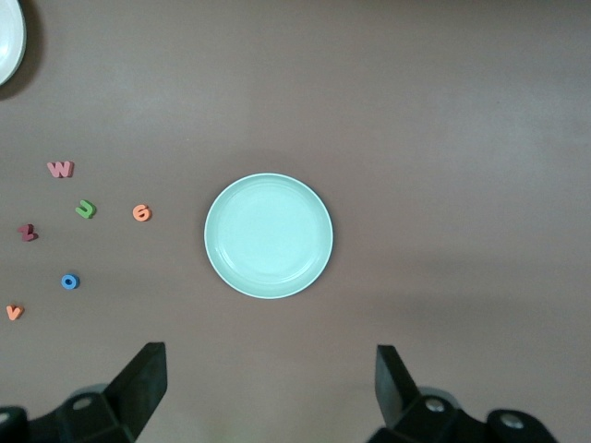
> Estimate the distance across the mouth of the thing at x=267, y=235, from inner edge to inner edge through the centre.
18.8 cm
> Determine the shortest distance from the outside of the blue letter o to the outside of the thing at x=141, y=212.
14.7 cm
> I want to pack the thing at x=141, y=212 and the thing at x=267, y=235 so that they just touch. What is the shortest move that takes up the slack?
9.4 cm
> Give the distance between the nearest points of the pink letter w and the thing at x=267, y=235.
22.9 cm
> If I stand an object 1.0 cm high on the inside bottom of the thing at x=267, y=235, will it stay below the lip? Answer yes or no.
yes
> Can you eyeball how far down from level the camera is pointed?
81°
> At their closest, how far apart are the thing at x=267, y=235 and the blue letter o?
23.1 cm
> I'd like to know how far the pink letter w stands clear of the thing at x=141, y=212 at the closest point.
11.2 cm
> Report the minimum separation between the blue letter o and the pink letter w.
15.9 cm
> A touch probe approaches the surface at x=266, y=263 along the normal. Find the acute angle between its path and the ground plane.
89°
